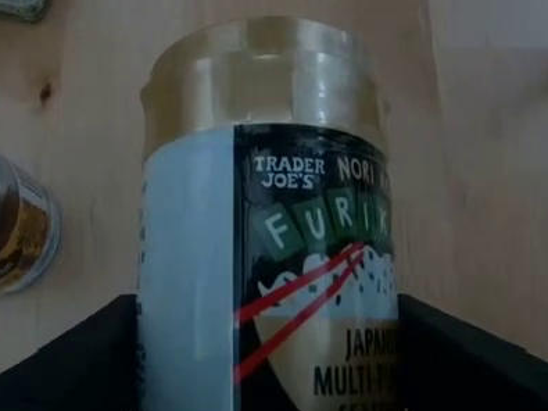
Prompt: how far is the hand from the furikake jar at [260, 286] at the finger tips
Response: Estimated at 35 millimetres.

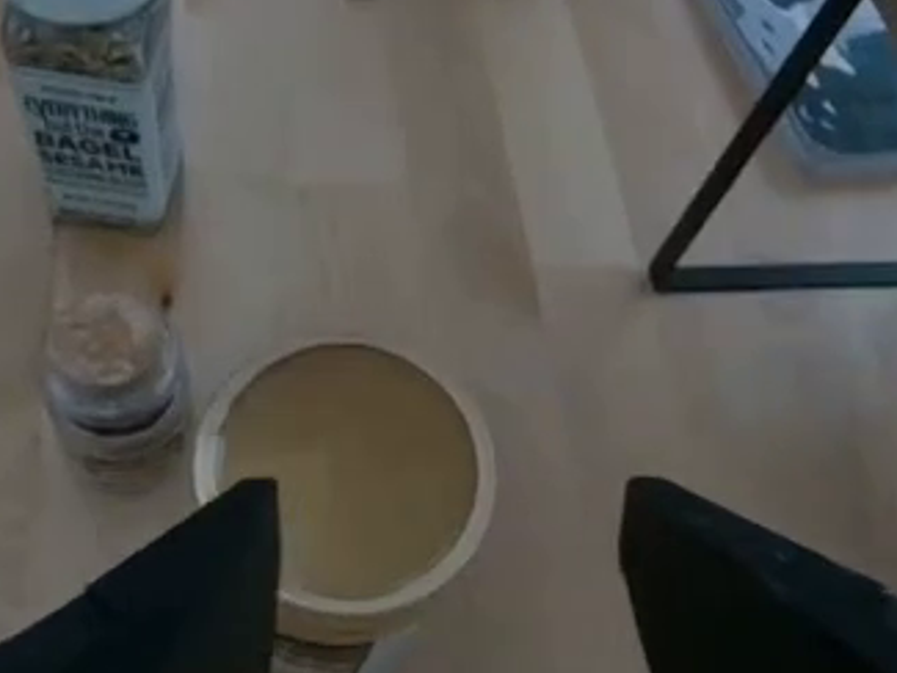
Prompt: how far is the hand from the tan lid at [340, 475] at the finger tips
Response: Estimated at 65 millimetres.

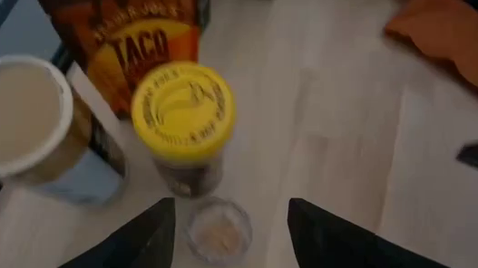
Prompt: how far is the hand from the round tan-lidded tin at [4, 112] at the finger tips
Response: Estimated at 110 millimetres.

